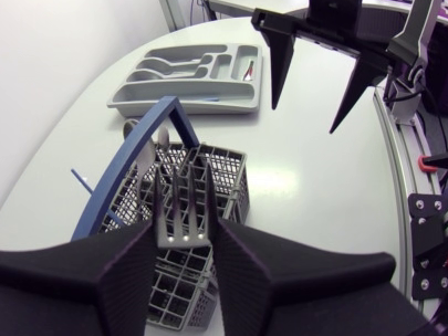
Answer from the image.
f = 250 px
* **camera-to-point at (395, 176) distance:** 36.7 centimeters
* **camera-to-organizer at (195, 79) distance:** 55.8 centimeters
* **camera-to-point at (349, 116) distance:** 47.9 centimeters
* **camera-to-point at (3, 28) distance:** 40.3 centimeters
